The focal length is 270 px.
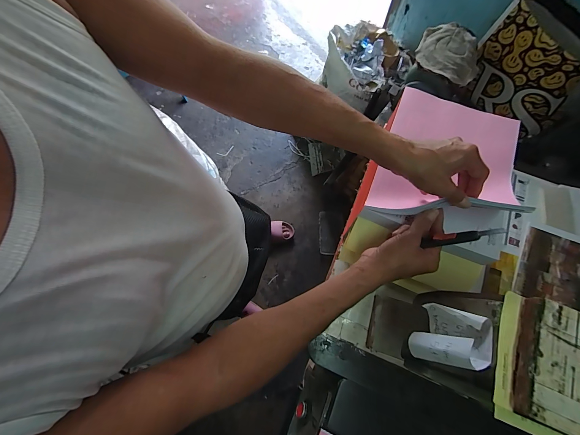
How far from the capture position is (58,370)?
161 mm

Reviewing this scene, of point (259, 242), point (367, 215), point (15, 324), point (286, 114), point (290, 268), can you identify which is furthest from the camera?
point (290, 268)

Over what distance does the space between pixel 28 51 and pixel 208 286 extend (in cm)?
27.8

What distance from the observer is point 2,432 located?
0.138 metres

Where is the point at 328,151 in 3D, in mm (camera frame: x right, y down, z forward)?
(242, -416, 1713)

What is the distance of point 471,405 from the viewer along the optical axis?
1.528 ft

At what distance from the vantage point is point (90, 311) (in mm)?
175

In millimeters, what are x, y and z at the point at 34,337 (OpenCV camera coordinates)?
(-140, 66, 148)

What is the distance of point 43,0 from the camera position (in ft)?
0.513

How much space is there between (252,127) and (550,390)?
5.942 feet

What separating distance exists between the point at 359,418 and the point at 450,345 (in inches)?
11.15

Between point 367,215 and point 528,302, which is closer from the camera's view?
point 528,302

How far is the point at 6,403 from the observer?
13.9 centimetres

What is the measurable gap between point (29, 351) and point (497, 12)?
136.8 cm

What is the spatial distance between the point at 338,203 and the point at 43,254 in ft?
4.764

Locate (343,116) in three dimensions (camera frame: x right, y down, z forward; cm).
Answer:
(6.5, -12.4, 33.2)

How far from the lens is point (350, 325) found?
0.518 metres

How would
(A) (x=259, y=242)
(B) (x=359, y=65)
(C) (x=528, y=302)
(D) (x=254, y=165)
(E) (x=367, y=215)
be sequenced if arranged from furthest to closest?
(D) (x=254, y=165) > (B) (x=359, y=65) > (A) (x=259, y=242) > (E) (x=367, y=215) > (C) (x=528, y=302)

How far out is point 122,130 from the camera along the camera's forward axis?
0.198m

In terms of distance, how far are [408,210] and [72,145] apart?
1.299ft

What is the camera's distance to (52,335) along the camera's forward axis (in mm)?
156

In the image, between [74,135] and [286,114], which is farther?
[286,114]

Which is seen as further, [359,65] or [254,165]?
[254,165]
